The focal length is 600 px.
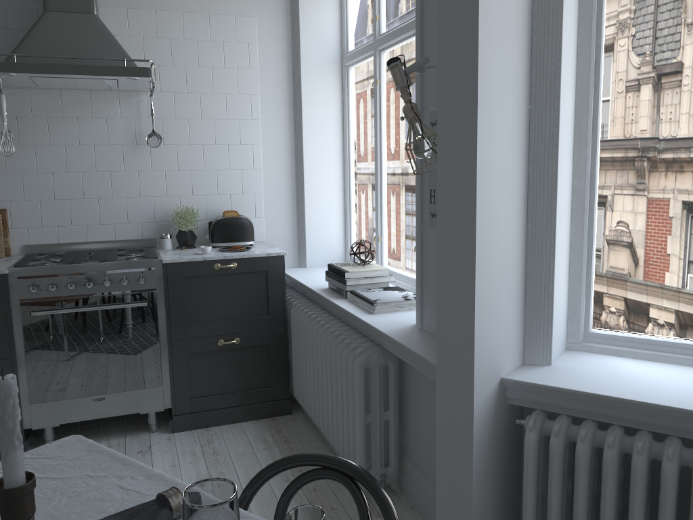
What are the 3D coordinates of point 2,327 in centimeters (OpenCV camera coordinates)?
(-181, 35, 316)

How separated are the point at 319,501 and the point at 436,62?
6.52 ft

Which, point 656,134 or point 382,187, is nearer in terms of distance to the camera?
point 656,134

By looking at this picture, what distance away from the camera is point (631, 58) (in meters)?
2.04

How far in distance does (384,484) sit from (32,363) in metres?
1.99

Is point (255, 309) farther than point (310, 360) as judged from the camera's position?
Yes

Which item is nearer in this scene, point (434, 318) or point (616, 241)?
point (616, 241)

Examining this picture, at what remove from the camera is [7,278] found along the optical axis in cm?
314

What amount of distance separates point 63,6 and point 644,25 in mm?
2951

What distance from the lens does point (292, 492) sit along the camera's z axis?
1293 millimetres

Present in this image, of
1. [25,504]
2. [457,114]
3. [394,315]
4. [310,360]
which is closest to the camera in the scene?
[25,504]

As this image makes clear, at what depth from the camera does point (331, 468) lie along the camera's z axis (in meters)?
1.27

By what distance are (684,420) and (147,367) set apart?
2736mm

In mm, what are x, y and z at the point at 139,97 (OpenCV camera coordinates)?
(-1318, -1034, 3812)

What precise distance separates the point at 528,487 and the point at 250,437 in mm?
1951

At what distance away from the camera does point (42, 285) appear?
10.5 ft

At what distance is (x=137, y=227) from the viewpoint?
391 cm

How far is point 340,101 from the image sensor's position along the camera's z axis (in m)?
4.18

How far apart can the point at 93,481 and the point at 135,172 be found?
2.86 meters

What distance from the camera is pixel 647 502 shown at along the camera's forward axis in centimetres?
187

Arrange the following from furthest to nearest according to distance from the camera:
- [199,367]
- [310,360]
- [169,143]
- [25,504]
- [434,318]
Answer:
[169,143], [199,367], [310,360], [434,318], [25,504]

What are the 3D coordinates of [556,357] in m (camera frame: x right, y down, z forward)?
(0.74, 0.34, 2.12)

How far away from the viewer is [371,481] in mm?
1203
